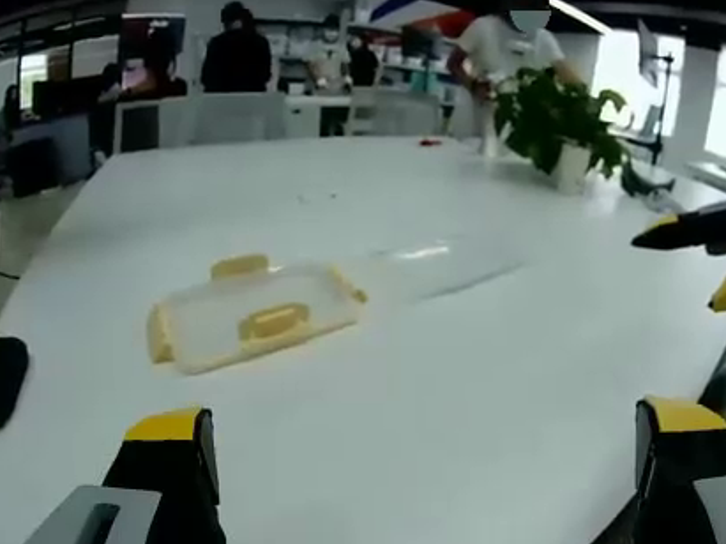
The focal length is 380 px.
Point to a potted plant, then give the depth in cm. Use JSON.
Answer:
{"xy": [560, 122], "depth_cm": 70.2}

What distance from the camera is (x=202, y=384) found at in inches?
9.82

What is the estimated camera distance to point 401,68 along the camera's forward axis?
460.9 cm

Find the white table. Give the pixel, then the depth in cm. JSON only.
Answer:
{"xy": [384, 483], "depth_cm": 19.1}

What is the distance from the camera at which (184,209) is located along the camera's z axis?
54.9 cm

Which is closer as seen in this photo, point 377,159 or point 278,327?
point 278,327

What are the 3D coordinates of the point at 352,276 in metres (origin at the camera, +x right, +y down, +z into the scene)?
(-0.011, 0.005, 0.398)

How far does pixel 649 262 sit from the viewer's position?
452 millimetres

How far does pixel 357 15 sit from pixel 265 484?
583.7 centimetres

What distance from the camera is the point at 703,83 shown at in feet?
10.252

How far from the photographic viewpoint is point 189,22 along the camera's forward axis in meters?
3.746

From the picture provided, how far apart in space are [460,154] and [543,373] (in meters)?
0.916

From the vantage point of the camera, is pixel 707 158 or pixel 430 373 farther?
pixel 707 158

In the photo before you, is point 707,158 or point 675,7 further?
point 707,158

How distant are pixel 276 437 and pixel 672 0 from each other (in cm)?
570.7

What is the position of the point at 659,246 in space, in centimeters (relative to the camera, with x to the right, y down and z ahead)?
(24.8, -1.6, 24.4)

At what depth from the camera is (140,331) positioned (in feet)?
0.955

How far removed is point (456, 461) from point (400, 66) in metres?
5.321

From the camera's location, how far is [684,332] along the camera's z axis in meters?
0.293
